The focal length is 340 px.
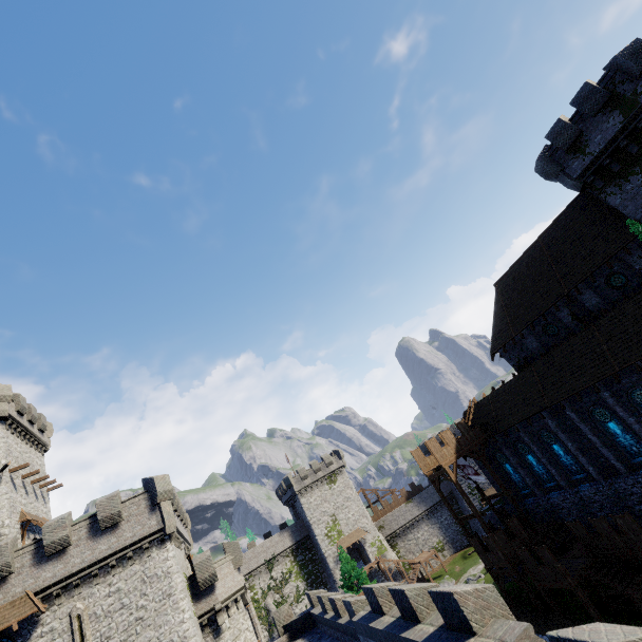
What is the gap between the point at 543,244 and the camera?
96.9ft

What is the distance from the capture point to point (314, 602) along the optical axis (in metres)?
23.9

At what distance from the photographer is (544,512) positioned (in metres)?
29.5

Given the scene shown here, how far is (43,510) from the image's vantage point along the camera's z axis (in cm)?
3261

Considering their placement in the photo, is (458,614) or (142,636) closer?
(458,614)

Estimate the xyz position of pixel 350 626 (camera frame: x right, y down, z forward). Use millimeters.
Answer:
(1390, 14864, 16447)

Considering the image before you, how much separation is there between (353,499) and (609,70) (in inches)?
2369

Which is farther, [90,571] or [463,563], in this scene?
[463,563]

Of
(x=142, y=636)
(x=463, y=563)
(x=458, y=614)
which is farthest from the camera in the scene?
(x=463, y=563)

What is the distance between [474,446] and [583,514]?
8.57 meters

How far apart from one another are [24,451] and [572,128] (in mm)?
53250

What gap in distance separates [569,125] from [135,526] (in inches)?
1568

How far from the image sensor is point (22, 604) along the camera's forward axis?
19198mm

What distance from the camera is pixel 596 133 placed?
2221 cm

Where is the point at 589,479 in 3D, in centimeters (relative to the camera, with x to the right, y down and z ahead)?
(2044, 1212, 2616)

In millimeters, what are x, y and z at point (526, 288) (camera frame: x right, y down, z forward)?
(18268, -2858, 30498)

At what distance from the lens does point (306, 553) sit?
54229 millimetres

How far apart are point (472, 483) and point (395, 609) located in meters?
19.8

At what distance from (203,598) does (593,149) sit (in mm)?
41681

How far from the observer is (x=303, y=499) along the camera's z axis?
184 feet

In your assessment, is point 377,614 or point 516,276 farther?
point 516,276

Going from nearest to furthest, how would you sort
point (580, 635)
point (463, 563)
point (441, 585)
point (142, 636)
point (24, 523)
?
1. point (580, 635)
2. point (142, 636)
3. point (24, 523)
4. point (441, 585)
5. point (463, 563)

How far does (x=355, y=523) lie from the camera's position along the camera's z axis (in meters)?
55.9
